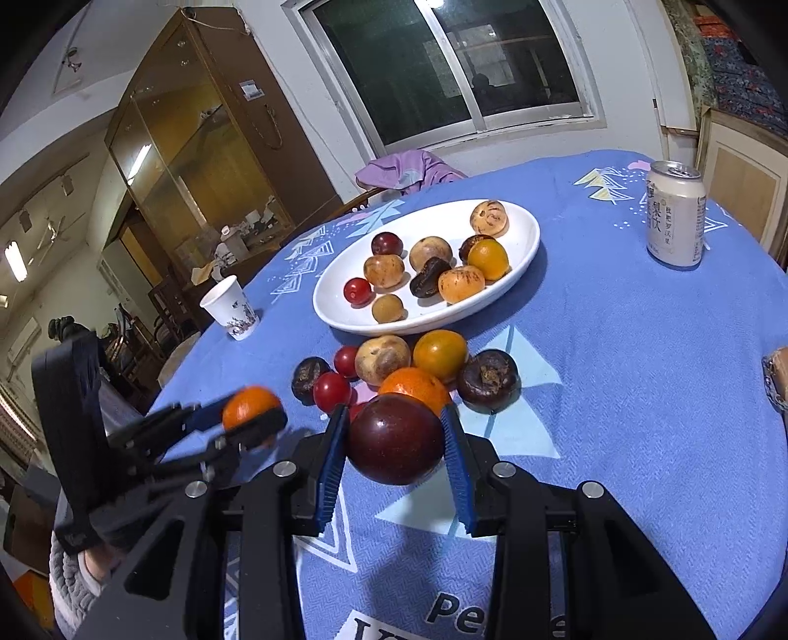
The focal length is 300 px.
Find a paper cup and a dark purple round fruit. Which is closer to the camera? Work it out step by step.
Paper cup: at (225, 301), depth: about 39.3 cm
Dark purple round fruit: at (395, 438), depth: about 10.4 cm
Depths: 10.4 < 39.3
Closer to the camera: dark purple round fruit
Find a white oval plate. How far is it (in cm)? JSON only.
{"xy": [447, 221], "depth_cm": 39.0}
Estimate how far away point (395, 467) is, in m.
0.10
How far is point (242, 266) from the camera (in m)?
1.29
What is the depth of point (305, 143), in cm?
126.7
